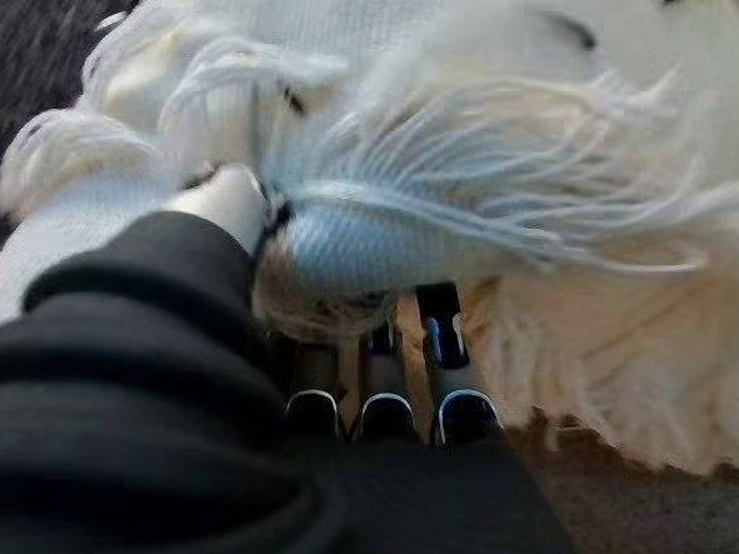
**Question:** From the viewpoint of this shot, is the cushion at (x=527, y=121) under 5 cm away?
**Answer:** no

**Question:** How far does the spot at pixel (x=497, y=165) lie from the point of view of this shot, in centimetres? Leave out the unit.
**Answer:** 9.3

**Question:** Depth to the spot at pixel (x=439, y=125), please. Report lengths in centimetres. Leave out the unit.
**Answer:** 9.1

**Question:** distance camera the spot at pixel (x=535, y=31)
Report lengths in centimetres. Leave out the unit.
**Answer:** 9.8

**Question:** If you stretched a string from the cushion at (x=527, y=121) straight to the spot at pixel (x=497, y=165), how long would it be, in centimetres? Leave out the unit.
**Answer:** 1.2

